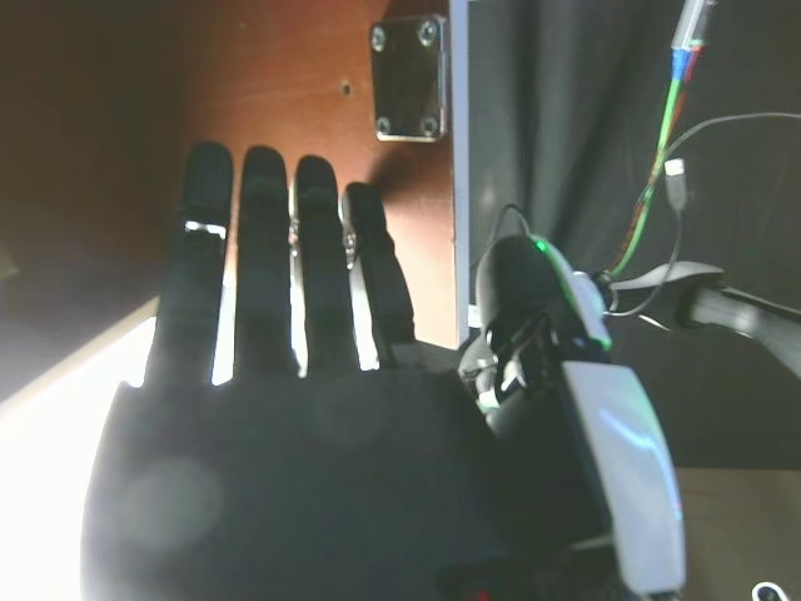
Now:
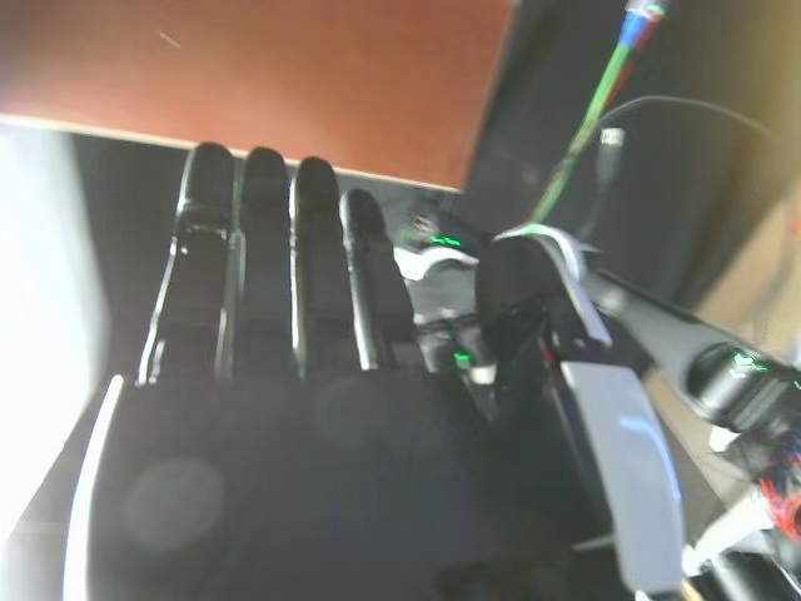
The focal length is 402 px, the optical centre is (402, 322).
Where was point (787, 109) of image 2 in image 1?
out of view
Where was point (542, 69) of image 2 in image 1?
[634, 104]
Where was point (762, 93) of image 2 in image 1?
out of view
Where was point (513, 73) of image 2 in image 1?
[604, 116]
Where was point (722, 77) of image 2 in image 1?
out of view
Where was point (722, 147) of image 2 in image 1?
out of view
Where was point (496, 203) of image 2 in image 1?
[614, 239]
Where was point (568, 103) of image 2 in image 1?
hidden
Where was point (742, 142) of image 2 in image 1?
out of view
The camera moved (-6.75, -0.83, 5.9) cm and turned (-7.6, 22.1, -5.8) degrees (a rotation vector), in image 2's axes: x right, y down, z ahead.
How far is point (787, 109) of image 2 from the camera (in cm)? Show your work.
In image 1: out of view, so can't triangulate
Depth by eye ~ 75.5 cm
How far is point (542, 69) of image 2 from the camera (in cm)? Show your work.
In image 1: (634, 104)
Lens distortion: too large to triangulate
Depth by eye ~ 66.0 cm
